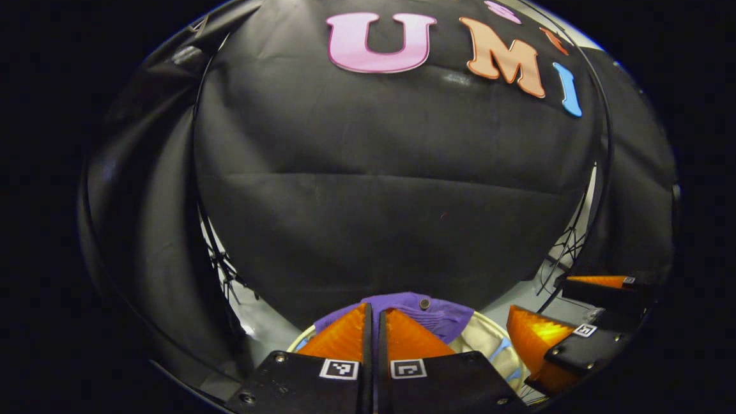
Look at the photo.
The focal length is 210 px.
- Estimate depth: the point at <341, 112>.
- approx. 41.6 centimetres
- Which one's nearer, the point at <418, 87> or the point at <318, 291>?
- the point at <418, 87>
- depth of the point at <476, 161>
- approx. 46.8 centimetres
